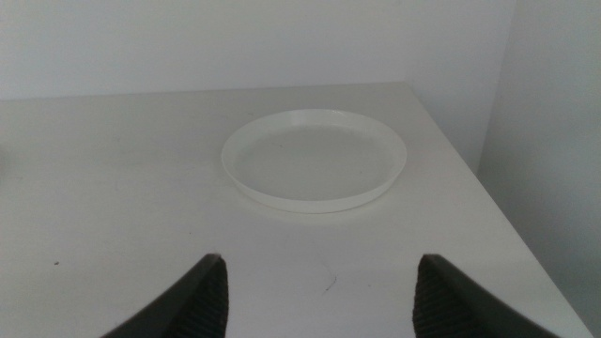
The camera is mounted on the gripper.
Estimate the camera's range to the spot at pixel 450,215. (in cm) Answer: That's 36.0 cm.
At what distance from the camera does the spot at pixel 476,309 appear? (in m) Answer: That's 0.085 m.
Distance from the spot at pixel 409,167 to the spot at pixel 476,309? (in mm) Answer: Straight line: 353 mm.
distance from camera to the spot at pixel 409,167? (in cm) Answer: That's 42.7 cm.
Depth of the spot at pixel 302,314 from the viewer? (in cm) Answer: I'd say 28.0 cm.
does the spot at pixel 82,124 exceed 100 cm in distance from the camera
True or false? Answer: False.
